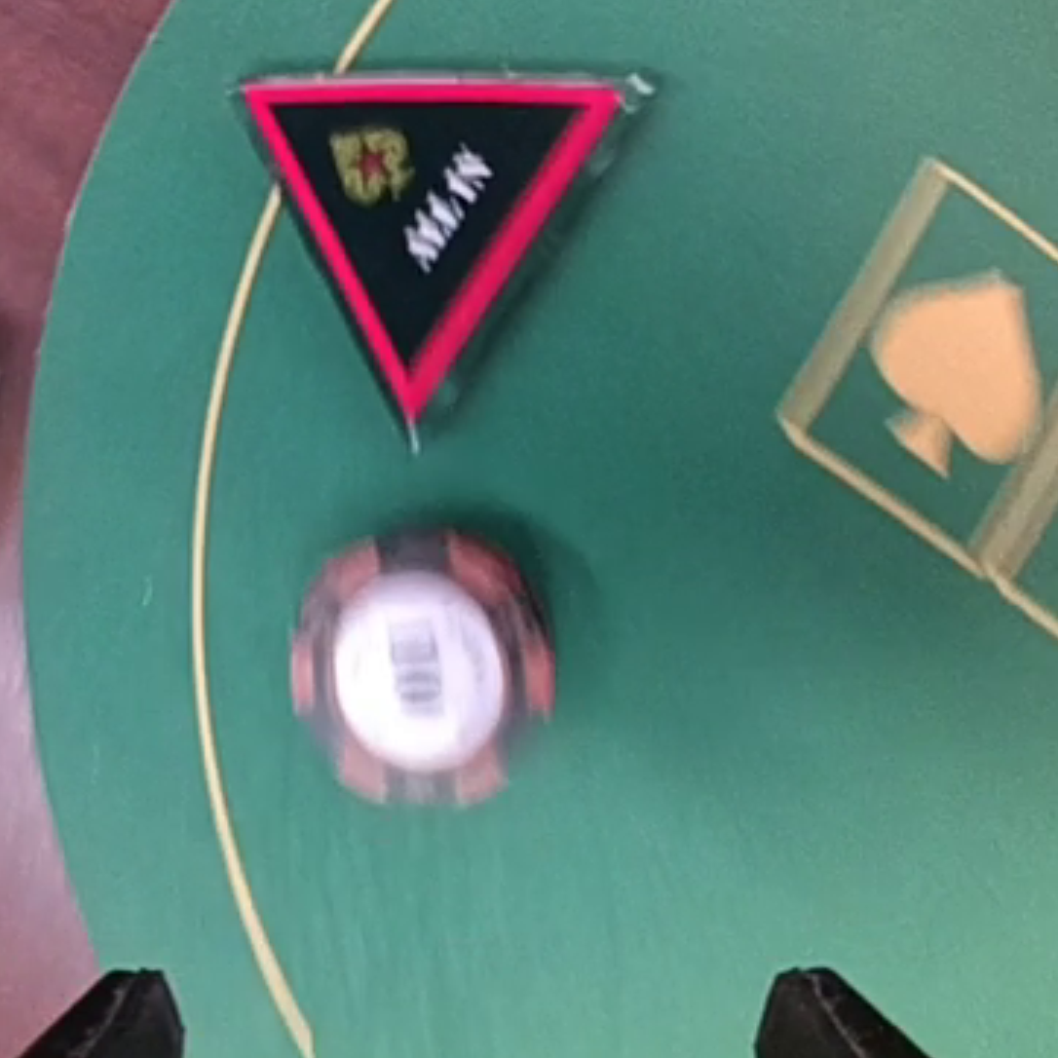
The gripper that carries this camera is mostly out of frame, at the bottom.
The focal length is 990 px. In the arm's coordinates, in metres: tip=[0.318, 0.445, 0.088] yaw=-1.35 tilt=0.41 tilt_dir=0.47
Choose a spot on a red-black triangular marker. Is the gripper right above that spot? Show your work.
Red-black triangular marker: pixel (428, 182)
Spot straight below the gripper: (514, 821)
Gap right in the image ≈ -0.010 m
Gap up in the image ≈ 0.103 m
Image right, in the arm's axes = (cos(yaw), sin(yaw)) = (cos(-1.35), sin(-1.35)) = (0.219, -0.976)
Image up, in the arm's axes = (-sin(yaw), cos(yaw)) = (0.976, 0.219)
Move = gap right · image right + gap up · image up = -0.010 · (0.219, -0.976) + 0.103 · (0.976, 0.219) = (0.098, 0.032) m
New position = tip + move = (0.318, 0.445) + (0.098, 0.032) = (0.416, 0.477) m
Length of the move = √(0.098² + 0.032²) = 0.103 m
Lined up (within 0.02 m)? 0.103 ≥ 0.02, so no
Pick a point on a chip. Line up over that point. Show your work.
Chip: pixel (422, 659)
Spot straight below the gripper: (514, 821)
Gap right in the image ≈ -0.013 m
Gap up in the image ≈ 0.031 m
Image right, in the arm's axes = (cos(yaw), sin(yaw)) = (cos(-1.35), sin(-1.35)) = (0.219, -0.976)
Image up, in the arm's axes = (-sin(yaw), cos(yaw)) = (0.976, 0.219)
Move = gap right · image right + gap up · image up = -0.013 · (0.219, -0.976) + 0.031 · (0.976, 0.219) = (0.027, 0.019) m
New position = tip + move = (0.318, 0.445) + (0.027, 0.019) = (0.345, 0.464) m
Length of the move = √(0.027² + 0.019²) = 0.033 m
Already lined up (within 0.02 m)? 0.033 ≥ 0.02, so no
